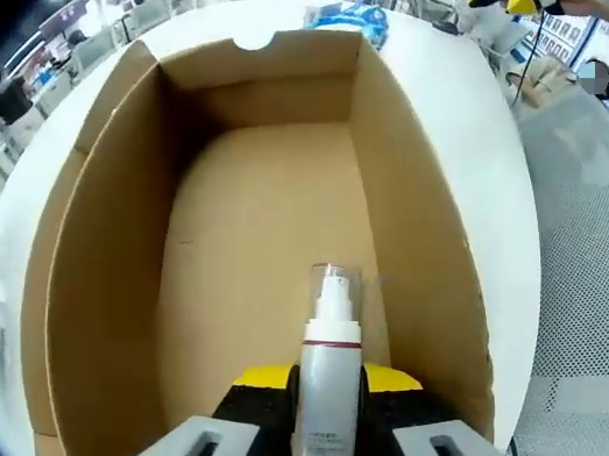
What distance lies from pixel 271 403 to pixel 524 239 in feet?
0.775

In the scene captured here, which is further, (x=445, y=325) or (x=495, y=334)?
(x=495, y=334)

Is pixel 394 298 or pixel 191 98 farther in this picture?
pixel 191 98

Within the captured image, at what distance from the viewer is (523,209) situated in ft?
0.561

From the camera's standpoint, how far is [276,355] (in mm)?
125

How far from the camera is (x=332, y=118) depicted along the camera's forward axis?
0.647 feet

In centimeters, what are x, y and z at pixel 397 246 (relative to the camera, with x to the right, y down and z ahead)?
(4.6, 0.8, 11.4)

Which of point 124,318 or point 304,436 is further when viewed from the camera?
point 124,318

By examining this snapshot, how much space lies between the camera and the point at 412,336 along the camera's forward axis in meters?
0.095

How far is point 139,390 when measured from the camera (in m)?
0.096

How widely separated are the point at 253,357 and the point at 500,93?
1.680 feet

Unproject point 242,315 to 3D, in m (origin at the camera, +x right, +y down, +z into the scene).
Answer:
(-0.037, 0.051, 0.135)

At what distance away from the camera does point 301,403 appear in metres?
0.084

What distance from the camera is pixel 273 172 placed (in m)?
0.179

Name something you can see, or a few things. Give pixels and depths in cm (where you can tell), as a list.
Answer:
- open cardboard shoe box (120, 216): 11.4 cm
- grey mesh chair (592, 298)
- white spray bottle (330, 333): 9.9 cm

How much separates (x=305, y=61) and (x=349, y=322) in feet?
0.565

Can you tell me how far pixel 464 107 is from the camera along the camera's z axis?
0.786 ft

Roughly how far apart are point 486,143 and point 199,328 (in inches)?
12.62
